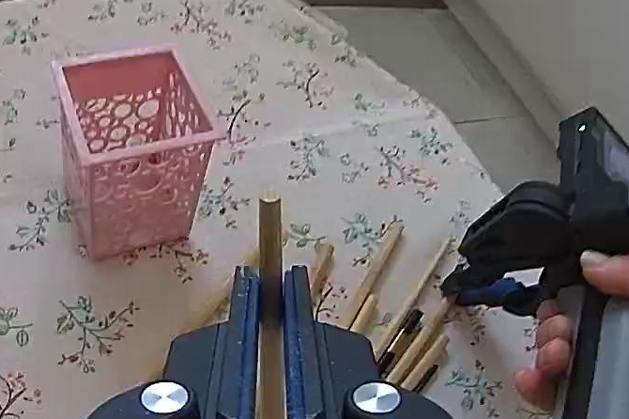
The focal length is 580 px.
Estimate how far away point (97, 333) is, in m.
0.30
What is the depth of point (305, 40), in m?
0.53
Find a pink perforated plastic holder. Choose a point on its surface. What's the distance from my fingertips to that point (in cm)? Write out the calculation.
Where the fingertips would meet: pixel (274, 295), depth ≈ 13.1 cm
Pink perforated plastic holder: pixel (136, 129), depth ≈ 34.3 cm
Ahead = object depth - fingertip depth = 34.3 - 13.1 = 21.2 cm
Right of the fingertips ≈ -8.3 cm
Down from the fingertips ≈ -4.4 cm
Distance = √(ahead² + right² + down²) = √(21.2² + (-8.3)² + (-4.4)²) = 23.2 cm
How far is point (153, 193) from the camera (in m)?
0.31
